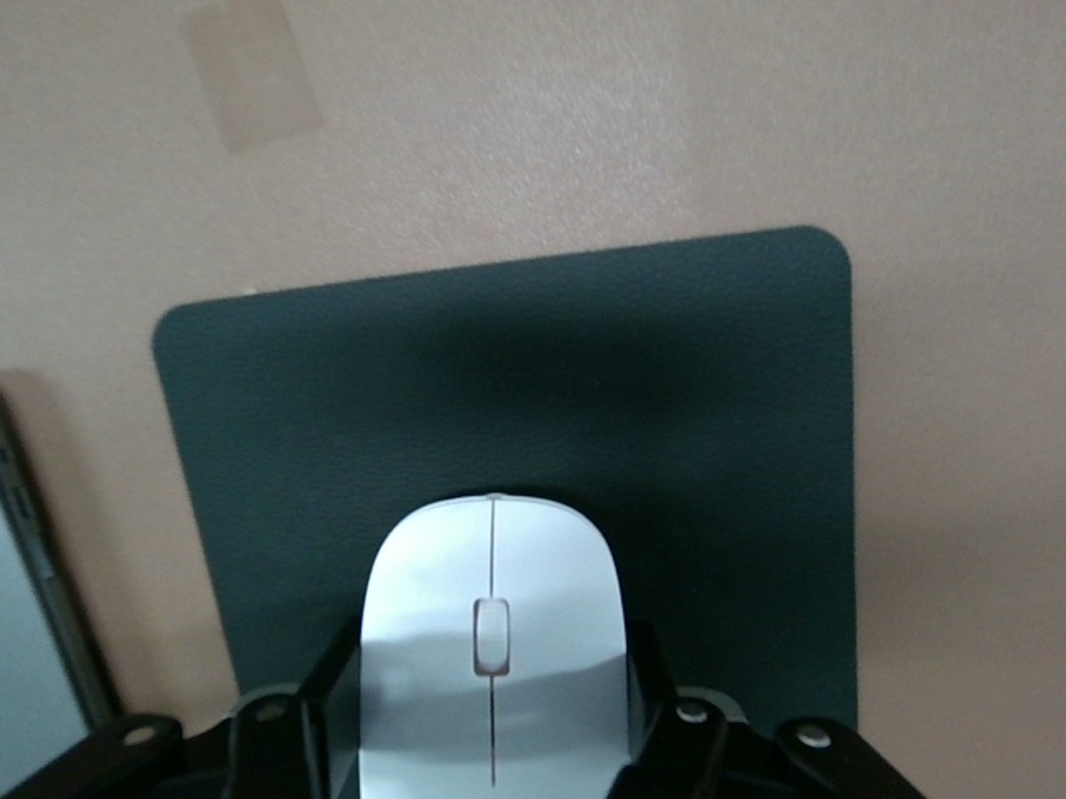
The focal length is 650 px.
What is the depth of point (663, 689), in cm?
12.2
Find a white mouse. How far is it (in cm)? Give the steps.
Location: (493, 689)
Edges: (362, 646), (625, 646)
Size in pixels = 625 − 362 = 263 px
True size ≈ 5.8 cm
Depth = focal length × true size ÷ size in pixels = 650 × 5.8 ÷ 263 = 14.3 cm
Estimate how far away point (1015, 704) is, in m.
0.165
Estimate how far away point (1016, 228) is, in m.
0.140
